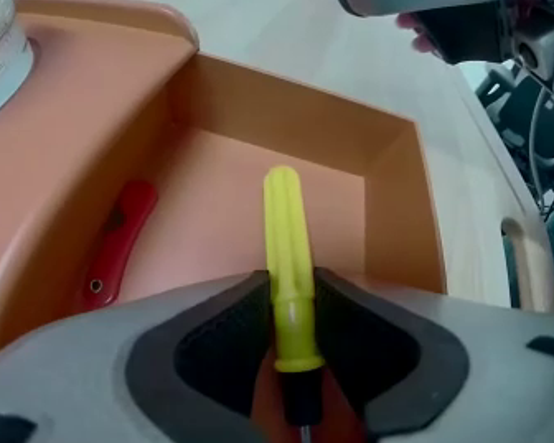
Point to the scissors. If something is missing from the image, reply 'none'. none
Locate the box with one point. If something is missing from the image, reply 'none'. <399, 196>
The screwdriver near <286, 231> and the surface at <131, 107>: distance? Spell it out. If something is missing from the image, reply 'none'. Three inches
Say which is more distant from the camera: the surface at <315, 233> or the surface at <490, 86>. The surface at <490, 86>
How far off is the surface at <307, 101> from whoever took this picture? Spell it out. Four inches
